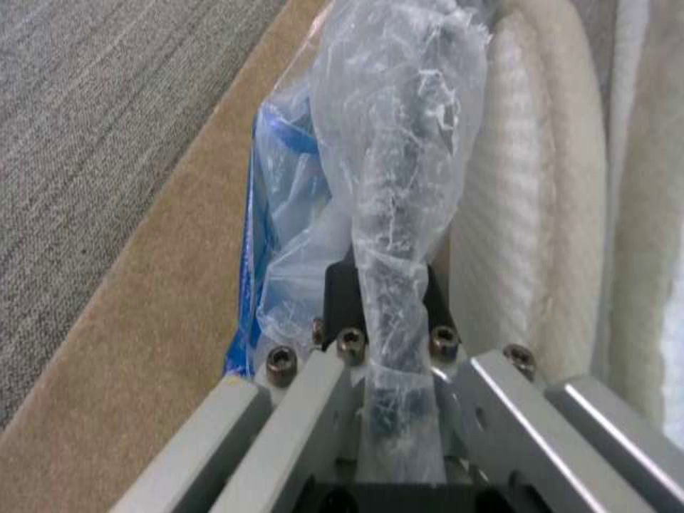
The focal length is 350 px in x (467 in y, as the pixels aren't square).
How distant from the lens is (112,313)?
36.2 centimetres

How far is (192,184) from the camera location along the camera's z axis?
0.44m

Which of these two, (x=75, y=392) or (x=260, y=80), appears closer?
(x=75, y=392)

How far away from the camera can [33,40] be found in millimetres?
470

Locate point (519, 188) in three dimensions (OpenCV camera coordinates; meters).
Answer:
(0.068, -0.020, 0.132)

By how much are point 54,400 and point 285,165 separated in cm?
31.5

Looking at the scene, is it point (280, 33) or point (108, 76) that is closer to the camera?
point (108, 76)

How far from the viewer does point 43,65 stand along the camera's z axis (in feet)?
1.51

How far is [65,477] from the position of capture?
305 millimetres

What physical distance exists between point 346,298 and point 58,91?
0.53 m

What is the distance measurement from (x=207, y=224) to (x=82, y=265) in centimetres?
13.6

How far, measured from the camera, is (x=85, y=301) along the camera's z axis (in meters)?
0.37

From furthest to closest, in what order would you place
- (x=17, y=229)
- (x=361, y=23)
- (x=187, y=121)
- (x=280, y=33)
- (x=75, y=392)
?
(x=280, y=33)
(x=187, y=121)
(x=17, y=229)
(x=75, y=392)
(x=361, y=23)

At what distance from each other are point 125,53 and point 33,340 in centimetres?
32.2

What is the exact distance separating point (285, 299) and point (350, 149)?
61 millimetres

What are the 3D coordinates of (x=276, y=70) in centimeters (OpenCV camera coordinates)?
(-10.0, -21.9, 53.5)

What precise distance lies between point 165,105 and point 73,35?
162 millimetres

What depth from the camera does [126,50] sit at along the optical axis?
0.50 m

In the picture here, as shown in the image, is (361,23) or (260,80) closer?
(361,23)

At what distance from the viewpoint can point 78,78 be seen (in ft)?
1.52

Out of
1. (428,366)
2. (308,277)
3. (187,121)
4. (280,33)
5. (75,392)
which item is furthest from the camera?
(280,33)

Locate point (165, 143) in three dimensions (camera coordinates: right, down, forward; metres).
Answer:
(-0.231, -0.114, 0.452)

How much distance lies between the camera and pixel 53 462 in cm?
30.7
